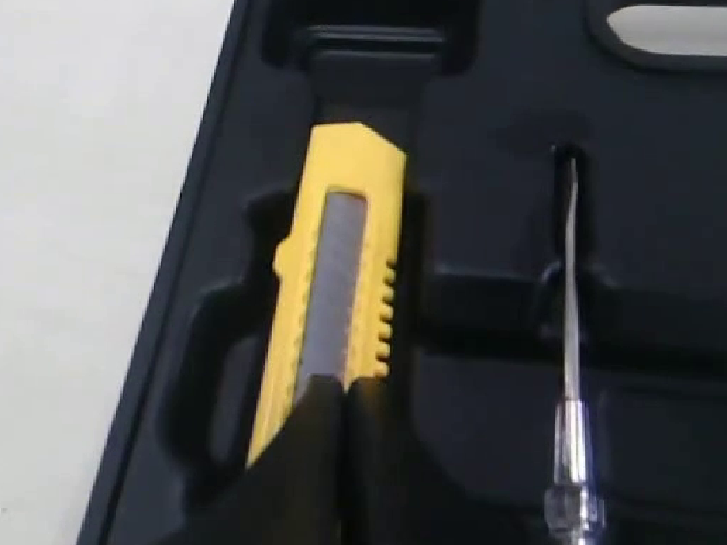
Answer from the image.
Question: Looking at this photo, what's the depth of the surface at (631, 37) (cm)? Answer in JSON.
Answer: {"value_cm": 18.6}

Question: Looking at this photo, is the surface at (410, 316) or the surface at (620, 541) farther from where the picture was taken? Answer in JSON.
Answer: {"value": "surface at (410, 316)"}

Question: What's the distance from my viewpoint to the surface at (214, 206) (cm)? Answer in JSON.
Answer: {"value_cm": 15.1}

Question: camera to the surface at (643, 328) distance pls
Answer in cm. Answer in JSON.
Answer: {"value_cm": 14.2}

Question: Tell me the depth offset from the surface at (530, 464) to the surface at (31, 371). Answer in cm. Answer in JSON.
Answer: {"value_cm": 2.5}

